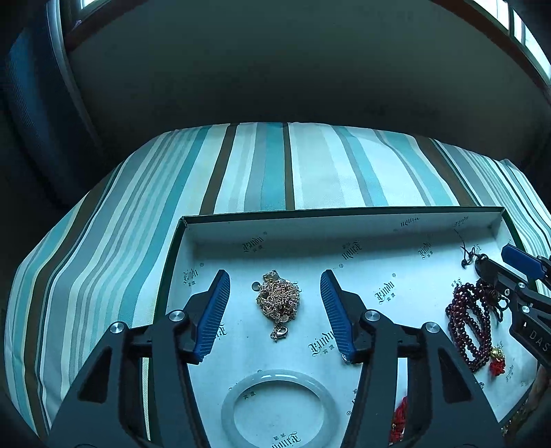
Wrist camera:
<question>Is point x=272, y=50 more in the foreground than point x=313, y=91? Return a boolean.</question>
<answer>true</answer>
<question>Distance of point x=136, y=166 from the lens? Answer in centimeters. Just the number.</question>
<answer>28.2</answer>
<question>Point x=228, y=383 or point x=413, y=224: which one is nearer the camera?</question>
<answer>point x=228, y=383</answer>
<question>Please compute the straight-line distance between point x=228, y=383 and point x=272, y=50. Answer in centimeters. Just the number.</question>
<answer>56.7</answer>
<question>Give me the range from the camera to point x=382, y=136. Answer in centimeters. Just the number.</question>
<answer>28.5</answer>
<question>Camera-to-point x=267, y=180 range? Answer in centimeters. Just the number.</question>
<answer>22.7</answer>
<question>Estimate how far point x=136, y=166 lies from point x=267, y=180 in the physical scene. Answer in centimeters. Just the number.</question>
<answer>22.8</answer>
